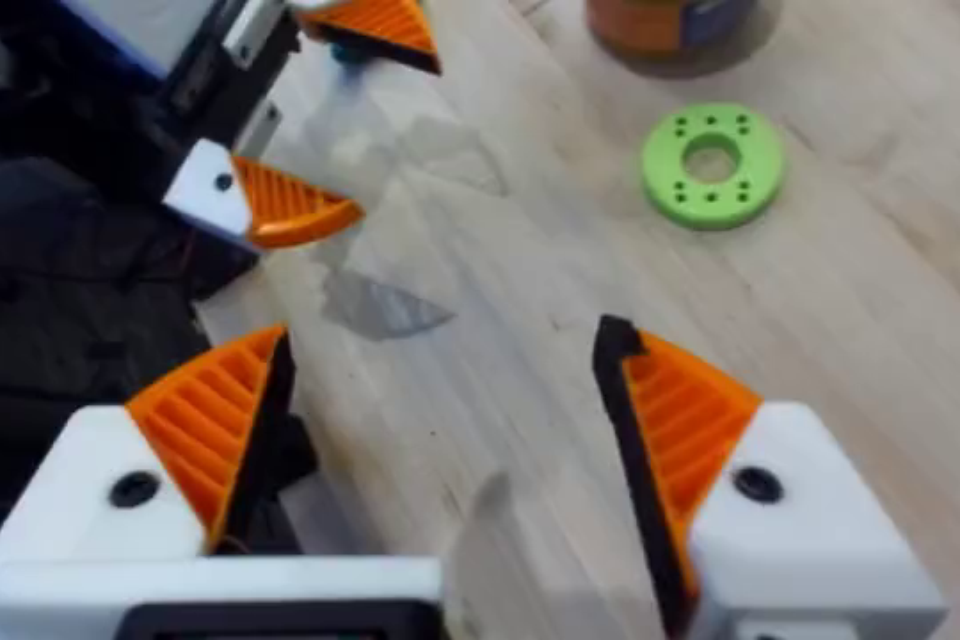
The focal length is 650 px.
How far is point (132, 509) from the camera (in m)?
0.151
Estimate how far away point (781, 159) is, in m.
0.423
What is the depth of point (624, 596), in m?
0.397
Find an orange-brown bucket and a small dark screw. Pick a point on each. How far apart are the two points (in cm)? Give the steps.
Orange-brown bucket: pixel (649, 27), depth: about 43.7 cm
Small dark screw: pixel (136, 488), depth: about 15.9 cm
Gap in the image plane: about 32.1 cm
Depth gap = 43.7 - 15.9 = 27.8 cm
Total distance = sqrt(gap in the image plane^2 + depth gap^2) = sqrt(32.1^2 + 27.8^2) = 42.5 cm
